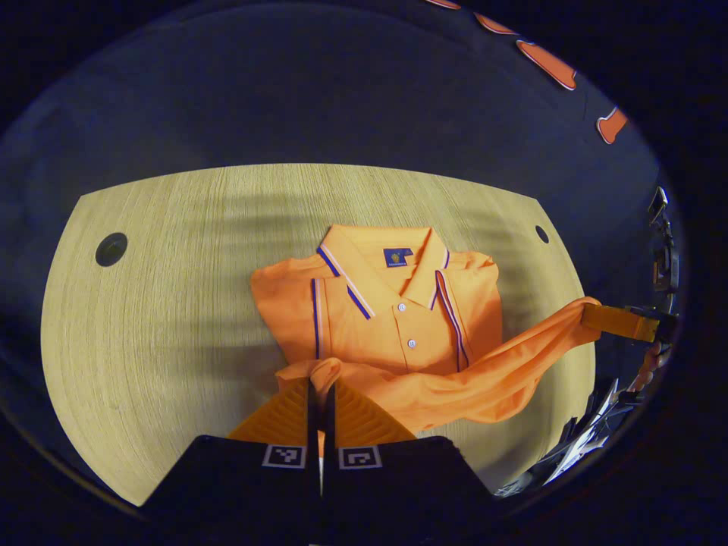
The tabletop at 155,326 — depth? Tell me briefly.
Maybe 188 mm.
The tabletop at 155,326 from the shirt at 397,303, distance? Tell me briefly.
Straight line: 287 mm.
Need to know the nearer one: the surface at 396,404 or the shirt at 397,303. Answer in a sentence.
The surface at 396,404 sits closer.
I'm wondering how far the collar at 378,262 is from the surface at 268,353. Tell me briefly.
About 180 mm.
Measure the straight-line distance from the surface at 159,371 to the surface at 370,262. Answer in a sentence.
The distance is about 290 mm.
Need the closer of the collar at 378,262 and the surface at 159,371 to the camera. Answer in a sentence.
The surface at 159,371 is the nearer one.
